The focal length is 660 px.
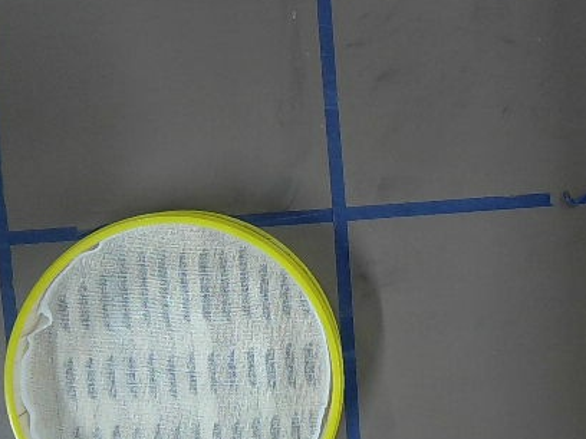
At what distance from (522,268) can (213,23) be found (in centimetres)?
28.5

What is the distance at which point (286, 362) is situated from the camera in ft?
1.505

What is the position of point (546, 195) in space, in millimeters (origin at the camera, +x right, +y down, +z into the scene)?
(185, -18, 475)

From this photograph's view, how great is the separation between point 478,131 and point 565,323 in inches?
6.17

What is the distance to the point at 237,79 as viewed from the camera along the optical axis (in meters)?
0.483

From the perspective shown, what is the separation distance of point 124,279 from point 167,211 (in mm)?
60

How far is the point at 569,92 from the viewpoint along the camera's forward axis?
18.54 inches

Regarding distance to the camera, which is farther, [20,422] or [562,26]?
[562,26]

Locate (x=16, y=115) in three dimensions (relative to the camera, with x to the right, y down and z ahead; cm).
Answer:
(-19.7, -7.4, 49.3)

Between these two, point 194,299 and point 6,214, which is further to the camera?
point 6,214

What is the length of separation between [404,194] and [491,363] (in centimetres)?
14.2

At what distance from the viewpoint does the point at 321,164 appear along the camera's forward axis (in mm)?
482

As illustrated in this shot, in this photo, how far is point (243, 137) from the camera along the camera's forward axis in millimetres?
484

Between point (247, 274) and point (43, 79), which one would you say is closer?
point (247, 274)

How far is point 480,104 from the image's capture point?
0.475 m

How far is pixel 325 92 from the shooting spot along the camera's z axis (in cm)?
48.0

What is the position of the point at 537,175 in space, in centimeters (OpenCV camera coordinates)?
(17.8, -3.2, 47.4)

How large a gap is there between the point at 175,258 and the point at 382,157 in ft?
0.535

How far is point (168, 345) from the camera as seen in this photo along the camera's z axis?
0.463m

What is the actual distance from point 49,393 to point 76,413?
24 millimetres

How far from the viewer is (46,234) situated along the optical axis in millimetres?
494
